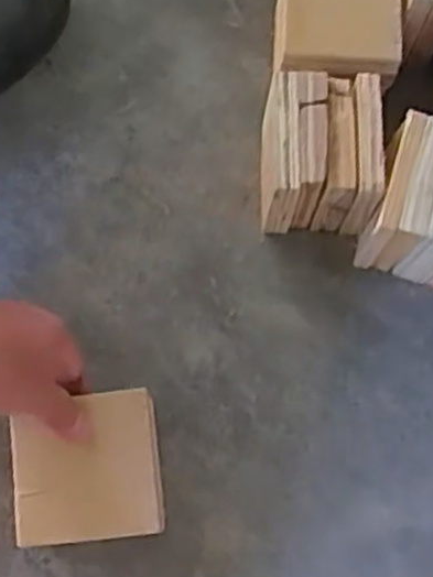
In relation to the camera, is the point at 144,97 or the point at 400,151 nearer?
the point at 400,151

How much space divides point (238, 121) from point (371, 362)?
0.229m

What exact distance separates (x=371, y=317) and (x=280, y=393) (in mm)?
95

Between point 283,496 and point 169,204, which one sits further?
point 169,204

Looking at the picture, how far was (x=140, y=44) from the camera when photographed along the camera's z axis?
70.1 cm

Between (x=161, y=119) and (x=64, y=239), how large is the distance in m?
0.134

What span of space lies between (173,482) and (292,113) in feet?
0.929

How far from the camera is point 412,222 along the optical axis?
0.570m

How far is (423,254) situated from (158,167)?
221mm

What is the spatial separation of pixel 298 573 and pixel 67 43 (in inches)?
18.29

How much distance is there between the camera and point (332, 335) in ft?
2.084

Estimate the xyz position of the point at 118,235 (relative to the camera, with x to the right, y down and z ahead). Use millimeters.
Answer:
(-79, -43, 646)

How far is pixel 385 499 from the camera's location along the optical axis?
59.9 centimetres

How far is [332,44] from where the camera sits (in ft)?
2.057

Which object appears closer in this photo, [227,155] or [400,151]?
[400,151]

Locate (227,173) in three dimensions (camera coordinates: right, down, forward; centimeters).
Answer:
(0.9, -9.5, 67.0)

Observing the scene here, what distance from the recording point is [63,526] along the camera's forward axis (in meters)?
0.511

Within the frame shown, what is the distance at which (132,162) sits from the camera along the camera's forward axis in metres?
0.666

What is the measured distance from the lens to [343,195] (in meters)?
0.594

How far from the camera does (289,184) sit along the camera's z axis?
572 mm

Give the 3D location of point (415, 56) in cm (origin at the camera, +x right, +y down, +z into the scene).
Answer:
(16.5, -19.3, 68.7)
